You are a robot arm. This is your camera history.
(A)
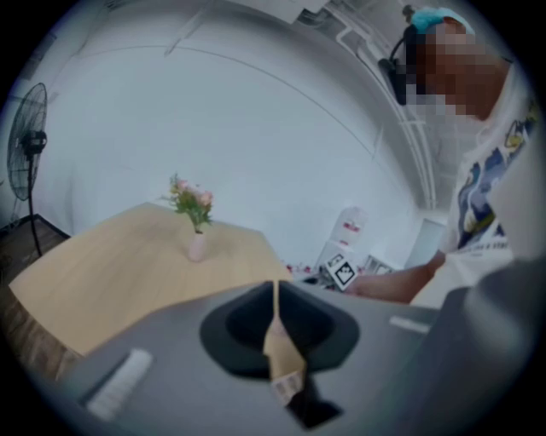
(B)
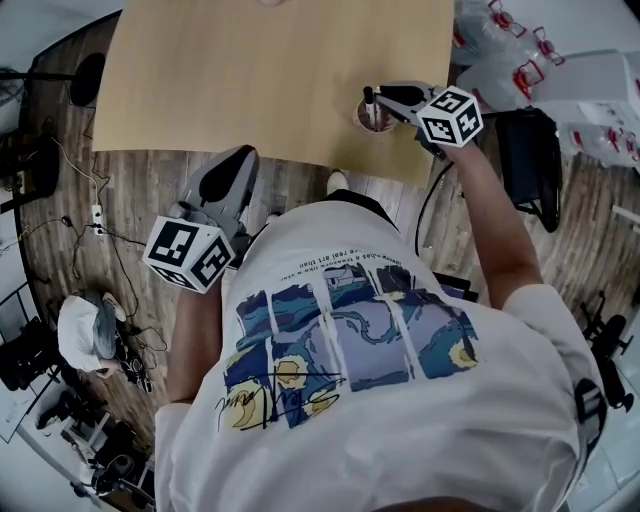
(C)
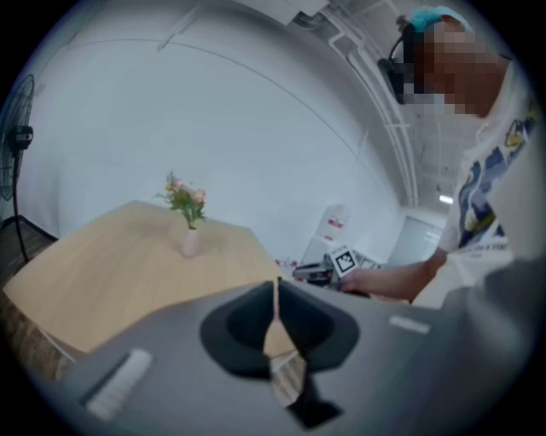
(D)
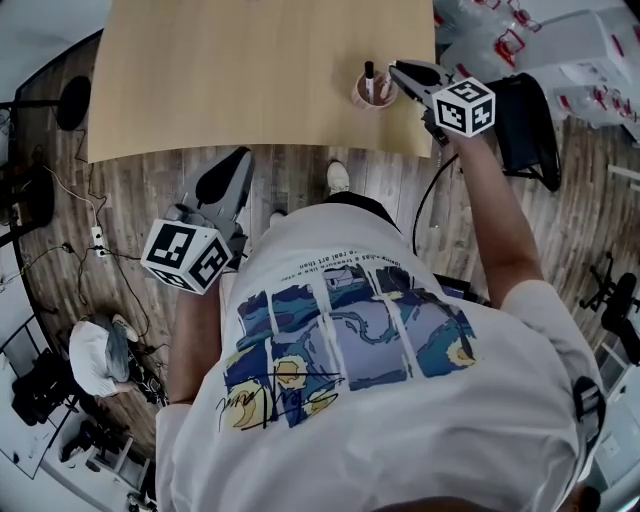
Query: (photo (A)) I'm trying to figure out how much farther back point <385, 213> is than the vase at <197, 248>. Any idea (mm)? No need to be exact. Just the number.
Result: 1625
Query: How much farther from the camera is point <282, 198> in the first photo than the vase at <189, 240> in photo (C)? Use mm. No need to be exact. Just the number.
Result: 717
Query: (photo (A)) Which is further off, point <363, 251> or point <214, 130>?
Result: point <363, 251>
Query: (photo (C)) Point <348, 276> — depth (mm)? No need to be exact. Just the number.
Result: 331
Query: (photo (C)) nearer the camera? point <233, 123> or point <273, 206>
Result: point <233, 123>
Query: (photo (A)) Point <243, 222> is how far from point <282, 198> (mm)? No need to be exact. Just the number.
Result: 415
